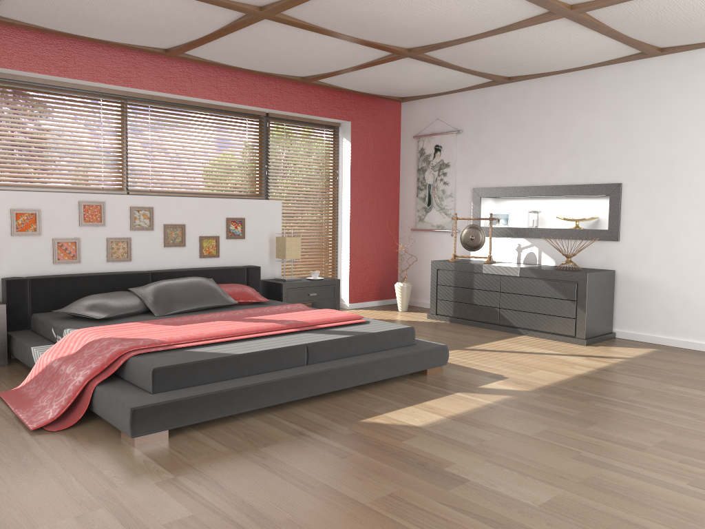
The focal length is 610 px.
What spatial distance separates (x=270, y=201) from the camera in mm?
6024

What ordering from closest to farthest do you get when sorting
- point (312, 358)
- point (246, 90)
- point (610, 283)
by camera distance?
point (312, 358), point (610, 283), point (246, 90)

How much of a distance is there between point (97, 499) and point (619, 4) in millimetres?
3898

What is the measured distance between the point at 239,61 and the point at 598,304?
12.1ft

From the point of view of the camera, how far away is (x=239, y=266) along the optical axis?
5720 mm

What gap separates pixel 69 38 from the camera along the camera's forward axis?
479cm

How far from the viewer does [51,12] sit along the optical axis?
3970mm

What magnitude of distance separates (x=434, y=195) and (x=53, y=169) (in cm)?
390

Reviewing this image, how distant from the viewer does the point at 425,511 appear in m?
2.17

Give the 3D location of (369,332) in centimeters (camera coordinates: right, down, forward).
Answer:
(11, 43, 389)

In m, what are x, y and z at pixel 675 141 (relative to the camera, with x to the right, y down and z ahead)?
(2.65, -1.01, 5.03)

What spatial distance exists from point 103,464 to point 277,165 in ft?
14.0

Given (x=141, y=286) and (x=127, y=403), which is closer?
(x=127, y=403)

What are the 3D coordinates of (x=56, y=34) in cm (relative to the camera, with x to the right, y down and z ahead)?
(-219, -170, 451)

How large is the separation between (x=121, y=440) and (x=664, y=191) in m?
4.56

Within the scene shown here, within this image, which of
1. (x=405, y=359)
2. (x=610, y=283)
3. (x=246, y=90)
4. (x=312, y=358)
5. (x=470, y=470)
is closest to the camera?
(x=470, y=470)

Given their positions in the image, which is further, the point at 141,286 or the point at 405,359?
the point at 141,286

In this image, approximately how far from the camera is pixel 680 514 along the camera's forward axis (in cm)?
217

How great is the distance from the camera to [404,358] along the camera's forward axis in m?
3.84

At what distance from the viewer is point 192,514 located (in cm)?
212

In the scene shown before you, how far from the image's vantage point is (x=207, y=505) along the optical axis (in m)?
2.19

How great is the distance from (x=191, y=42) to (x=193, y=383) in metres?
2.86

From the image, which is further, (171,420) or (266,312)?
(266,312)
